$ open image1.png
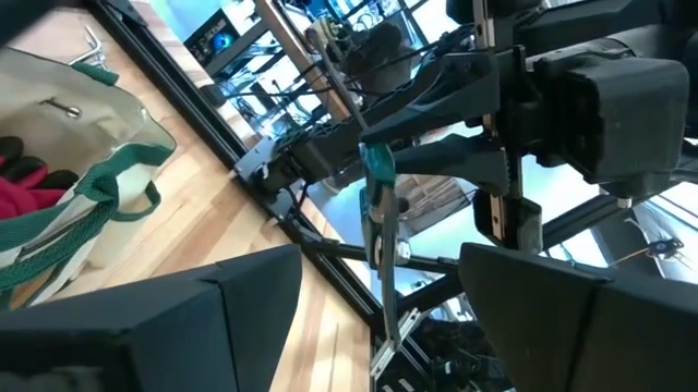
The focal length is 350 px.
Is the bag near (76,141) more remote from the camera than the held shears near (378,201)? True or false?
True
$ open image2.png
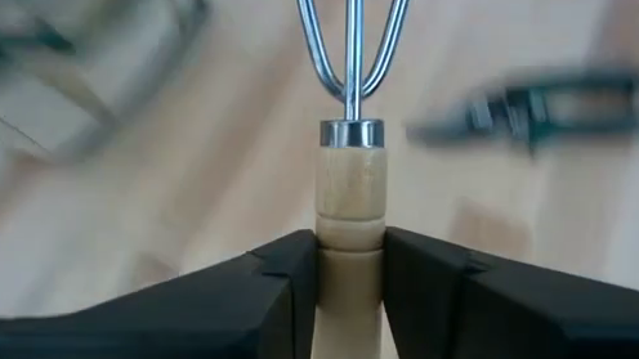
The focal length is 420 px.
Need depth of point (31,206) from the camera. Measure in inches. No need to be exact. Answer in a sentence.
Relative to the camera, point (31,206) sits at a depth of 11in.
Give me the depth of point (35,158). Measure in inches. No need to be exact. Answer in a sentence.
In this image, the depth of point (35,158) is roughly 11in.
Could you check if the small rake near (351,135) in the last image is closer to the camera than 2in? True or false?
False
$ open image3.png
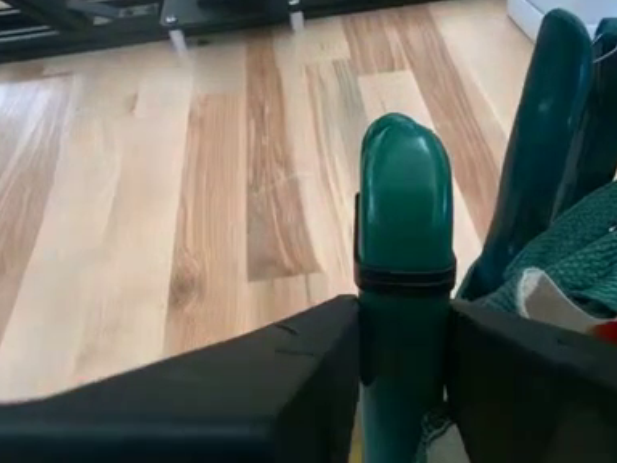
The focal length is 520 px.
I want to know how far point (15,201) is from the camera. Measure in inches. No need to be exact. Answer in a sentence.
Point (15,201) appears at a camera distance of 14in.
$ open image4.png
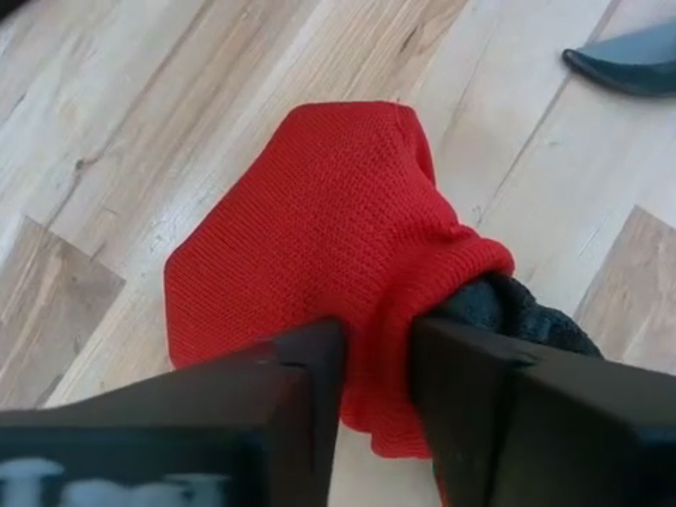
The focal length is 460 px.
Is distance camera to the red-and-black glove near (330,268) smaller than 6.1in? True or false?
True
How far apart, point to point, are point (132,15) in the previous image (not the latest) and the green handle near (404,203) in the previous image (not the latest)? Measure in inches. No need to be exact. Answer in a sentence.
The distance from point (132,15) in the previous image (not the latest) to the green handle near (404,203) in the previous image (not the latest) is 18in.
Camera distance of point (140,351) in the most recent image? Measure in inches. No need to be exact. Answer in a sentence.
The distance between the camera and point (140,351) in the most recent image comes out to 6in.
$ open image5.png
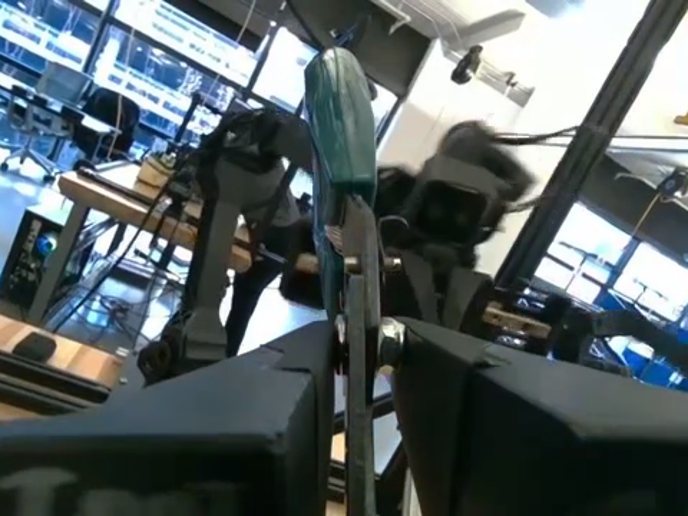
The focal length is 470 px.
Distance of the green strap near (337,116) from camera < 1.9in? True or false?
False
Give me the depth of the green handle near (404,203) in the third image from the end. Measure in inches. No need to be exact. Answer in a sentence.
The camera is separated from the green handle near (404,203) in the third image from the end by 4in.
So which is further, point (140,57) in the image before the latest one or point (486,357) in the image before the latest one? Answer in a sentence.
Ranking point (140,57) in the image before the latest one and point (486,357) in the image before the latest one by depth, the farther comes out as point (140,57) in the image before the latest one.
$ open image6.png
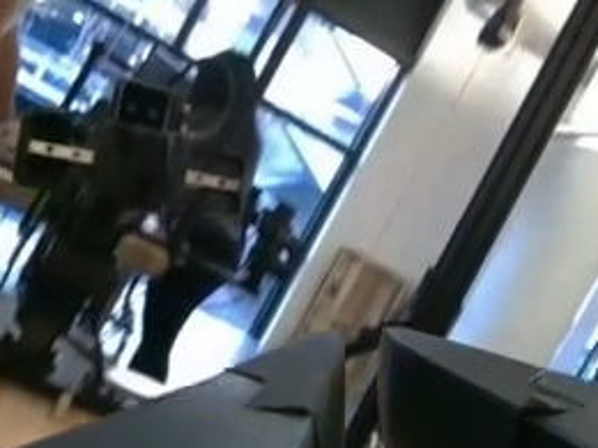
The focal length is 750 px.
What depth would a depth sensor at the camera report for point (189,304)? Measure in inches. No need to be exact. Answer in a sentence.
The image puts point (189,304) at a depth of 88in.
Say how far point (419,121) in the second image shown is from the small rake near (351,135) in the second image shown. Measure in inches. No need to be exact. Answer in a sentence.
Point (419,121) in the second image shown and the small rake near (351,135) in the second image shown sit about 8in from each other.
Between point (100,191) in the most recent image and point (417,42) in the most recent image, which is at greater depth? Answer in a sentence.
Checking point (100,191) in the most recent image against point (417,42) in the most recent image, the farther from the camera turns out to be point (417,42) in the most recent image.
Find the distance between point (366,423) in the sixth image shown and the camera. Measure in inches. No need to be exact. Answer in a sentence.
The estimated depth of point (366,423) in the sixth image shown from the camera is 32in.
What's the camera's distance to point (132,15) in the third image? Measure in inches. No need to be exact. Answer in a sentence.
Point (132,15) in the third image has a depth from the camera of 18in.
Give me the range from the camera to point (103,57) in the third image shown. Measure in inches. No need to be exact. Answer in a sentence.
Point (103,57) in the third image shown sits 19in from the camera.
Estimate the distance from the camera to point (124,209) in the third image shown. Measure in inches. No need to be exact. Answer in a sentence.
From the lens, point (124,209) in the third image shown is about 13in away.
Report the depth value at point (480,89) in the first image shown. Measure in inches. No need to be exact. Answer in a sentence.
Along the camera's viewing axis, point (480,89) in the first image shown is 7in out.
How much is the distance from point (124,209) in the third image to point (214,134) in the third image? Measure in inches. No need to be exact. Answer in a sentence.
The distance of point (124,209) in the third image from point (214,134) in the third image is about 3in.
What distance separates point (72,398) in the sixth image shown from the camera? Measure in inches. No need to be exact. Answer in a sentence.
The distance from the camera to point (72,398) in the sixth image shown is 29in.
